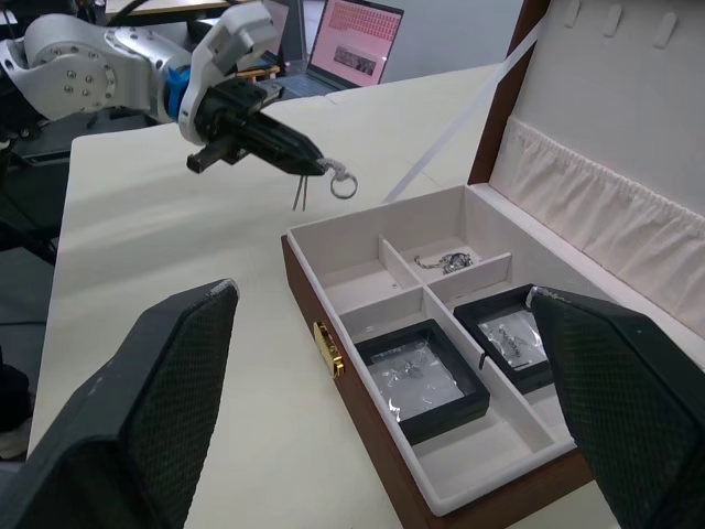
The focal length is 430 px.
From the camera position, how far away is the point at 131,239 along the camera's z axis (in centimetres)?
42.7

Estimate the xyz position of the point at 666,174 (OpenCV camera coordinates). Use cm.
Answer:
(18.6, -5.2, 25.0)

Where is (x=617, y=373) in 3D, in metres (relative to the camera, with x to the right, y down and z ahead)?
(0.045, 0.019, 0.072)

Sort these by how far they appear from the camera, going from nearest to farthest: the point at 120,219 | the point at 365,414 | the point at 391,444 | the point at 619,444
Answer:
the point at 619,444
the point at 391,444
the point at 365,414
the point at 120,219

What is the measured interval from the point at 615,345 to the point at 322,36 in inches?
50.75

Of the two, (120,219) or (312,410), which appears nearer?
(312,410)

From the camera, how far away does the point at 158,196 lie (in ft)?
1.615

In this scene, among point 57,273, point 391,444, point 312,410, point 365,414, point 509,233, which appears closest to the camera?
point 391,444

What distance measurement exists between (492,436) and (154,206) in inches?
16.16

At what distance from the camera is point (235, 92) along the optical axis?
1.133 ft

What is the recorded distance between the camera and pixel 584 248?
0.301 metres

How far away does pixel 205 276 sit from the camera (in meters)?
0.378

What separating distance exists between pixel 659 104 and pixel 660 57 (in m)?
0.026

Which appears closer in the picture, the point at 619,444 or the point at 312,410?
the point at 619,444

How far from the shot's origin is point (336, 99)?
72.0 cm

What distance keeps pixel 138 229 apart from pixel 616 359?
45.6 centimetres

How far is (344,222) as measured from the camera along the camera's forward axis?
34.6cm

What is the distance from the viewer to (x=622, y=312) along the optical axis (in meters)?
0.078

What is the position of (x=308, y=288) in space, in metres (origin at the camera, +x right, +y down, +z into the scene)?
(-0.029, 0.017, 0.297)

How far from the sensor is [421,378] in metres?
0.273

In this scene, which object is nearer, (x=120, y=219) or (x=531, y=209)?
(x=531, y=209)

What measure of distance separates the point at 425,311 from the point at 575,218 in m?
0.126

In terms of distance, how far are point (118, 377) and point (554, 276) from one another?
0.973 ft
